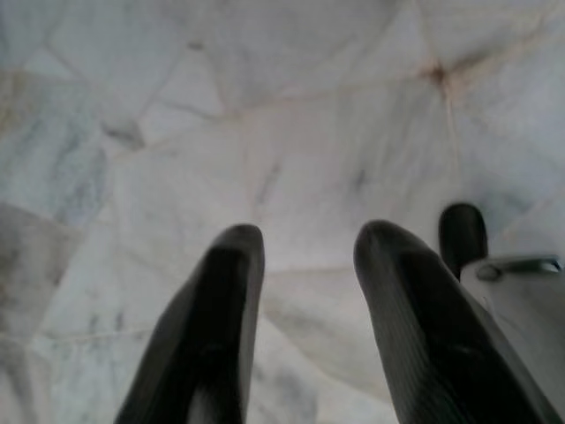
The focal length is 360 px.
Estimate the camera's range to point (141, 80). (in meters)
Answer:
0.815 meters.
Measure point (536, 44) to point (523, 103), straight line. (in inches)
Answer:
3.7 inches.
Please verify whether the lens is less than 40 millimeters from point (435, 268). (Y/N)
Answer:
N.
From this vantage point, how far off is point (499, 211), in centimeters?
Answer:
58.8 centimeters.
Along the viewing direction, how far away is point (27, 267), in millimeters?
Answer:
904 millimeters.
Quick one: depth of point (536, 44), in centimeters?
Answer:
57.2 centimeters.
